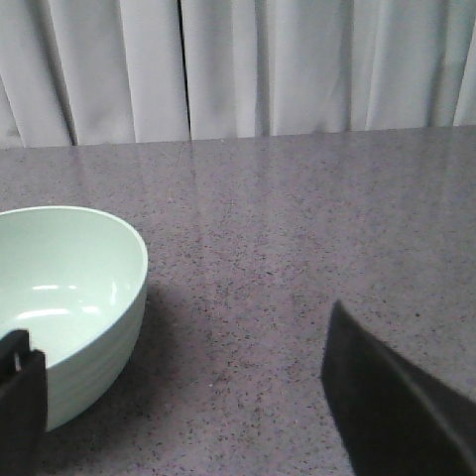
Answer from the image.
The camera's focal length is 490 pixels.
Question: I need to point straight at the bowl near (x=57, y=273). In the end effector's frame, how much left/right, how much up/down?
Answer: left by 104 millimetres / down by 114 millimetres

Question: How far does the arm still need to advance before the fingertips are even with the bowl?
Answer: about 281 millimetres

